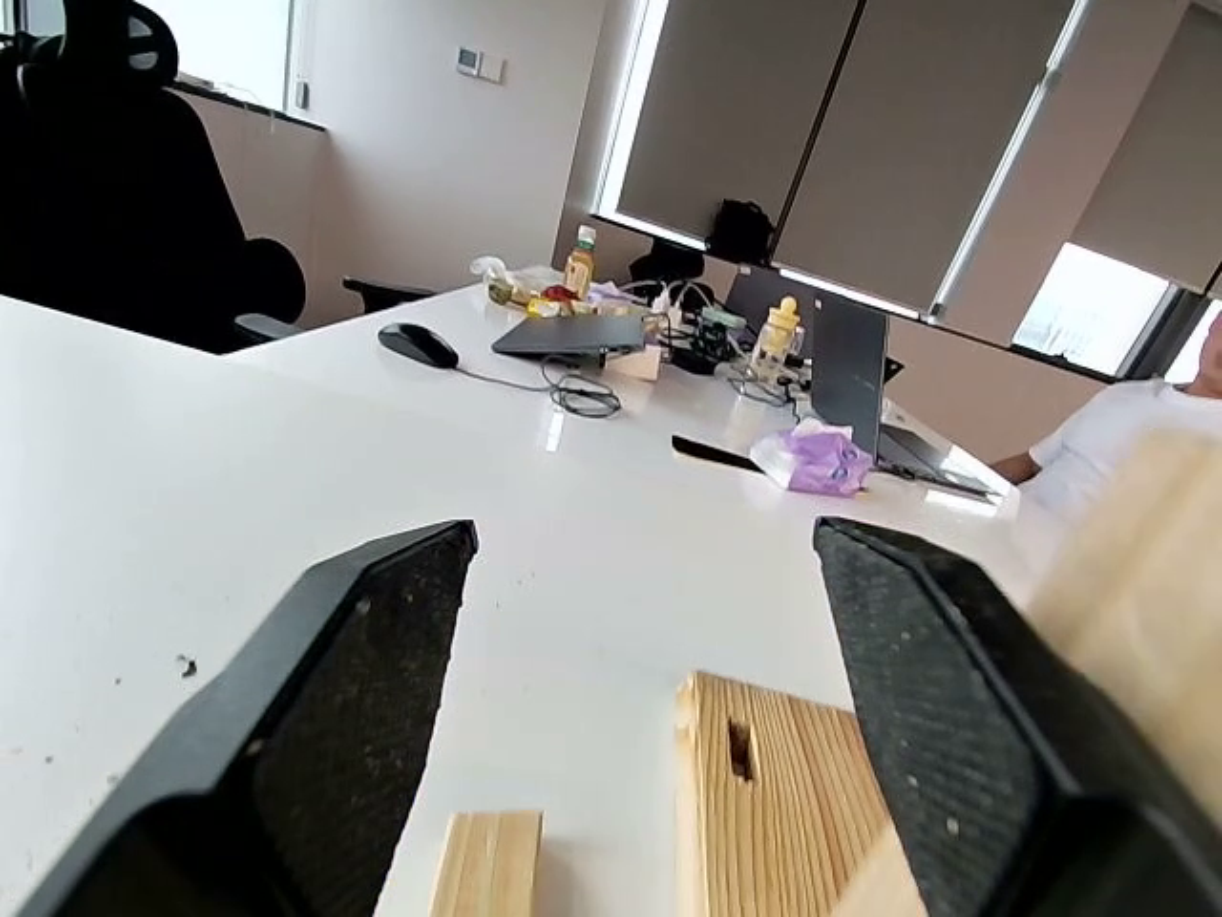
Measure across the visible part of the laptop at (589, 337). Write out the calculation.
Real size ≈ 22.6 cm
Opposite edges: (503, 337), (644, 337)
Size in the image = 644 − 503 = 141 px
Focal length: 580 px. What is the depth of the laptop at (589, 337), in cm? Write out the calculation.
Depth = focal length × real size ÷ size in the image = 580 × 22.6 ÷ 141 = 93.0 cm
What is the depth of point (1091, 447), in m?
1.23
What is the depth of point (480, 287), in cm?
131.2
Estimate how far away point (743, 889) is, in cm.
21.6
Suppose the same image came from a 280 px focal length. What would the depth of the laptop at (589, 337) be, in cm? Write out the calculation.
Depth = focal length × real size ÷ size in the image = 280 × 22.6 ÷ 141 = 44.9 cm
